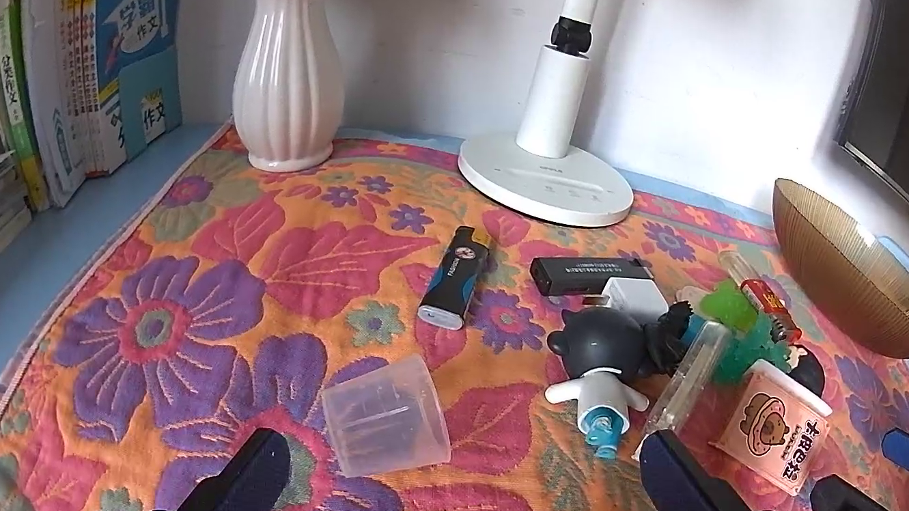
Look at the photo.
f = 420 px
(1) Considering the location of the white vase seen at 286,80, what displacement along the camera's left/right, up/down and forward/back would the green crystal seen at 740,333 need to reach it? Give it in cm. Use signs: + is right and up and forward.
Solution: -28.3, +17.7, +4.7
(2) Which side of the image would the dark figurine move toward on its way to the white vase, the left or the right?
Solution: left
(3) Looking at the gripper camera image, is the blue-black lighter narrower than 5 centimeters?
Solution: Yep.
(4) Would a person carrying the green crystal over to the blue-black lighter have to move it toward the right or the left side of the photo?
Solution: left
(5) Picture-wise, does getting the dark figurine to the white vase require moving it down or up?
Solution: up
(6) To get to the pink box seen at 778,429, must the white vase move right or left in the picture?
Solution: right
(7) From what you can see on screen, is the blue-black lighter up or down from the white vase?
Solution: down
